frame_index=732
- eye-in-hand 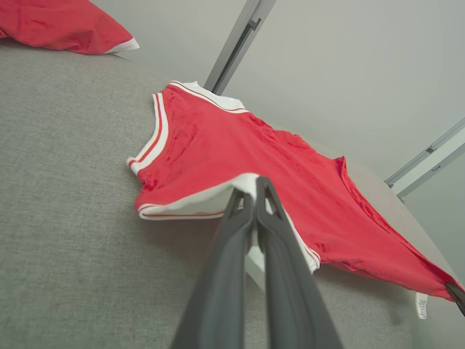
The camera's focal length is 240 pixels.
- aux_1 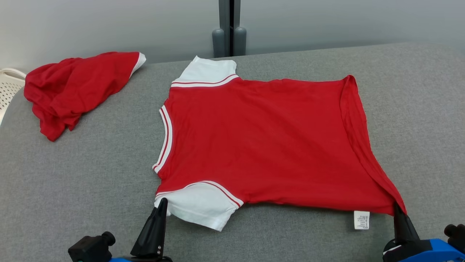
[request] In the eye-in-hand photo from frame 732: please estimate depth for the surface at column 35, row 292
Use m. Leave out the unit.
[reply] 0.157
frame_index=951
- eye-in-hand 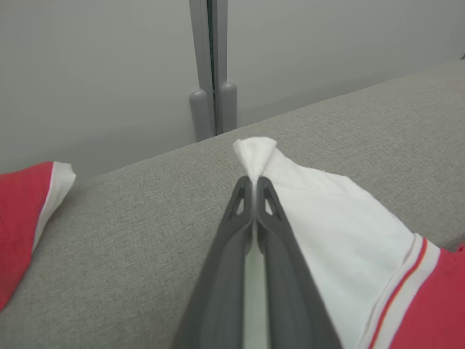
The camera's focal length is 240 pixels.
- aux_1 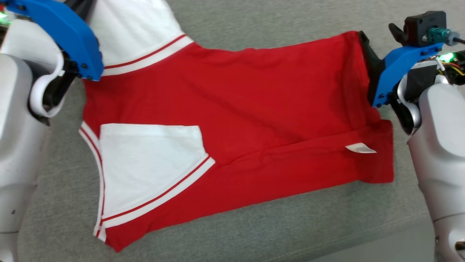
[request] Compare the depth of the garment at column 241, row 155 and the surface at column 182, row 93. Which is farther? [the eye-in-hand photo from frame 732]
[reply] surface at column 182, row 93
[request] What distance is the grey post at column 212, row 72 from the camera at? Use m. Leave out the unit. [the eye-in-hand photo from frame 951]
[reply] 0.490
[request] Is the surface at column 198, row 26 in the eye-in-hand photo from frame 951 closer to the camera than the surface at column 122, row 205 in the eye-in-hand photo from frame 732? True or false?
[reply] false
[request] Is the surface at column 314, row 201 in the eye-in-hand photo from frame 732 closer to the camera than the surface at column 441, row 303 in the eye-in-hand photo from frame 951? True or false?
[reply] false
